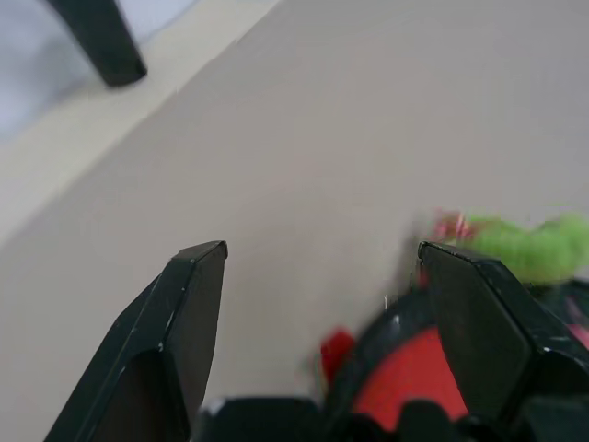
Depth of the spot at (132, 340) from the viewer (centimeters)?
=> Estimated at 6 cm.
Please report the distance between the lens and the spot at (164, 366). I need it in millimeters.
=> I'd estimate 60 mm.
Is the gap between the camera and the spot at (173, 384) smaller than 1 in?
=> Nope.
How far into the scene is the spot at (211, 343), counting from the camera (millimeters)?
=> Somewhere near 81 mm.
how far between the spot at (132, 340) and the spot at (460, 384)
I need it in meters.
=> The distance is about 0.07 m.
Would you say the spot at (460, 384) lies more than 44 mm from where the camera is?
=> Yep.
